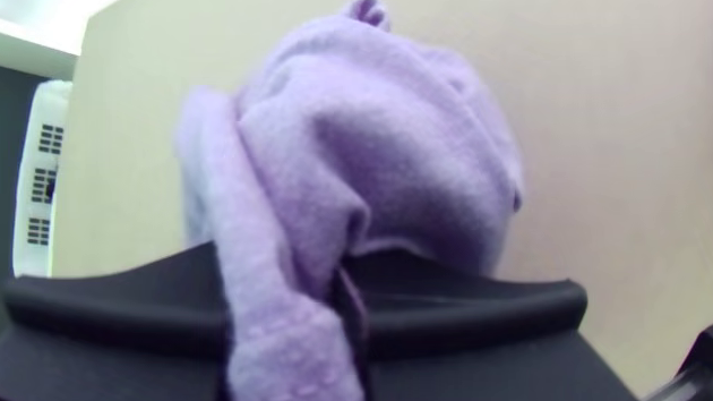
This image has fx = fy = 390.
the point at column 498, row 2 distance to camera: 7.7in
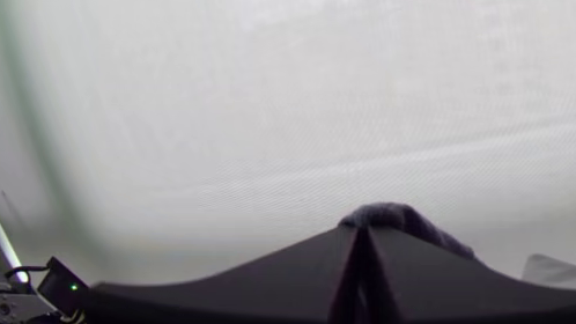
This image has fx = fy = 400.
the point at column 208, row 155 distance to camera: 21.3in
